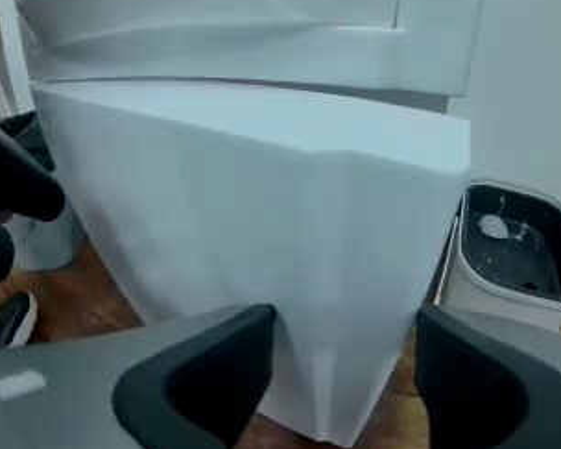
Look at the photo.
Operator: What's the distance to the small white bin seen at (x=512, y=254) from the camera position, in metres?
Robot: 0.312 metres
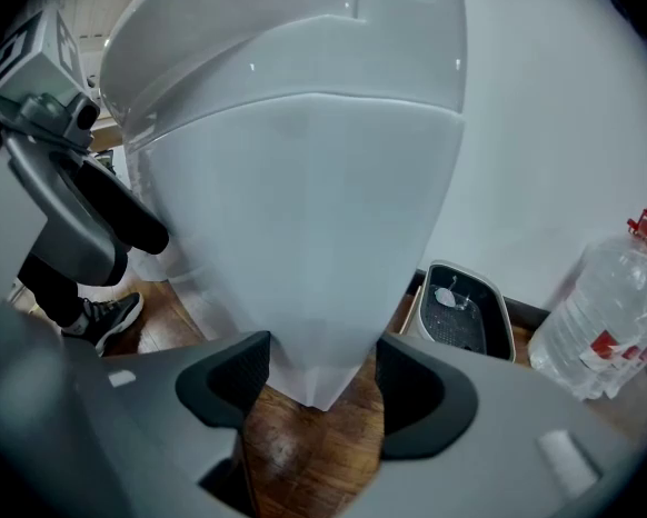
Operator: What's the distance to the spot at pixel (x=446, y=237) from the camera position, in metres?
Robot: 0.349 metres
